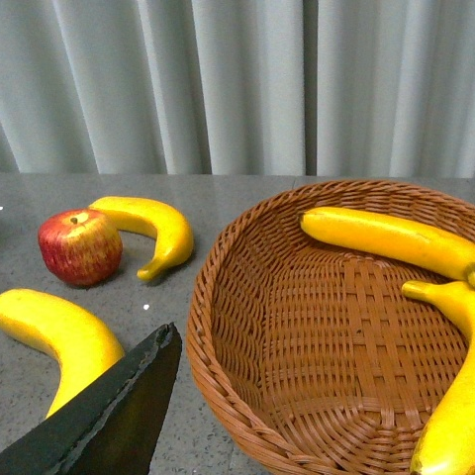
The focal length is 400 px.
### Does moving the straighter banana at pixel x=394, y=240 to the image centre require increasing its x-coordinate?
no

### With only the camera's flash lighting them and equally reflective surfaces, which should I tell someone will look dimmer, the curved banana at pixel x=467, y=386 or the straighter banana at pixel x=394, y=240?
the straighter banana

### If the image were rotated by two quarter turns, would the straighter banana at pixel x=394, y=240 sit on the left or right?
left

